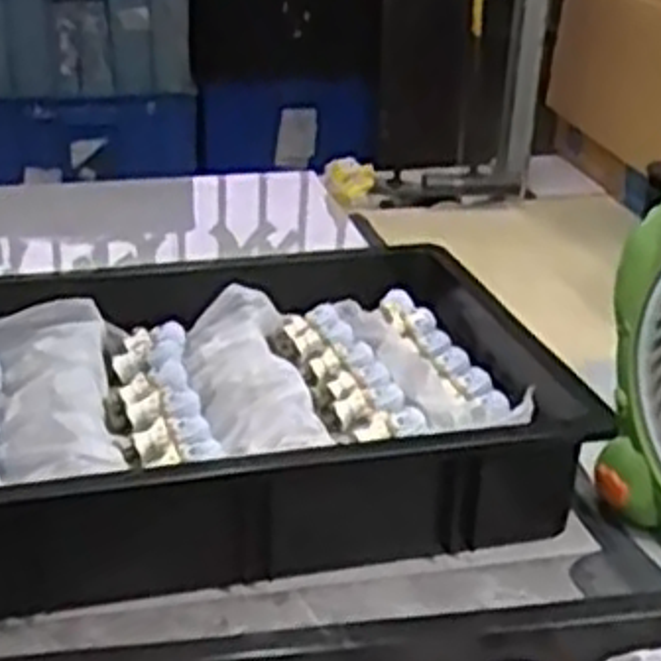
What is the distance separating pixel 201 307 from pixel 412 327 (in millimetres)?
177

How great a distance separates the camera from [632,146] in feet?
4.746

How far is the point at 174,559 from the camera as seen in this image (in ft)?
2.186

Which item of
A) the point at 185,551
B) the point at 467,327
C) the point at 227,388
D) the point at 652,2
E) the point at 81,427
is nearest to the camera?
the point at 185,551

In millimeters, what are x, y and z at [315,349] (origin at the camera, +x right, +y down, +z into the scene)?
(-11, 14, 890)

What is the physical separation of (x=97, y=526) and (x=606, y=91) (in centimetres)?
99.3

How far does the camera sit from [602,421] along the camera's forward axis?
2.247ft

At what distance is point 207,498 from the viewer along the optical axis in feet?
2.099

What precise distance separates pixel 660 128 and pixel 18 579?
1060 mm

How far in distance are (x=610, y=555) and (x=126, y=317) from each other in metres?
0.447

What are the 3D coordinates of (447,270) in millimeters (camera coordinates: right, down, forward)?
(97, -50, 959)

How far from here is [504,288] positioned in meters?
1.365

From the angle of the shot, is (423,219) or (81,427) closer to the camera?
(81,427)

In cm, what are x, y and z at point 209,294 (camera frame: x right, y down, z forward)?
(-10.0, -3.0, 94.5)

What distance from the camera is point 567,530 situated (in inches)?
28.82

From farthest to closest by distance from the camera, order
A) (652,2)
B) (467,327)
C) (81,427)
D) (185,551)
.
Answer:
(652,2)
(467,327)
(81,427)
(185,551)

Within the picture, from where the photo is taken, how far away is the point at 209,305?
929mm

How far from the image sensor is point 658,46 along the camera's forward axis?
137.0 cm

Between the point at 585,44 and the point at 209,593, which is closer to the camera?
the point at 209,593

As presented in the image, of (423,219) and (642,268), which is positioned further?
(423,219)

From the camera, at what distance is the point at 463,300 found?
3.088ft

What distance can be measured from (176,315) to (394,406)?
0.815 ft

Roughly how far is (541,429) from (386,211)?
29.97 inches
